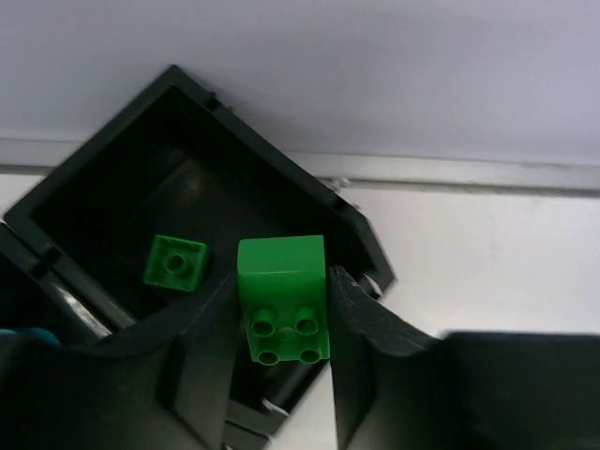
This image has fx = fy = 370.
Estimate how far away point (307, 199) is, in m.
0.197
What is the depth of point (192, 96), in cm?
19.4
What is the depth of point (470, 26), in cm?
16.1
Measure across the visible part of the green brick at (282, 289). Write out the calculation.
Real size ≈ 4.7 cm
Edge pixels: (280, 238), (285, 360)
Apparent size = √((285 − 280)² + (360 − 238)²) = 122 px
